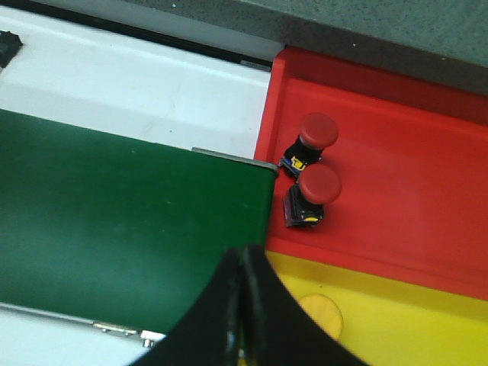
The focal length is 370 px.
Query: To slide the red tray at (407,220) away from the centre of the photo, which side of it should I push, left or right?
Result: Left
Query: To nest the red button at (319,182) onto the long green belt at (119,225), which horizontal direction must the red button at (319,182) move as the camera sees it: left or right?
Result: Left
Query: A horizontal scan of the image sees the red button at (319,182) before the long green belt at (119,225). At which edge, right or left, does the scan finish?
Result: Left
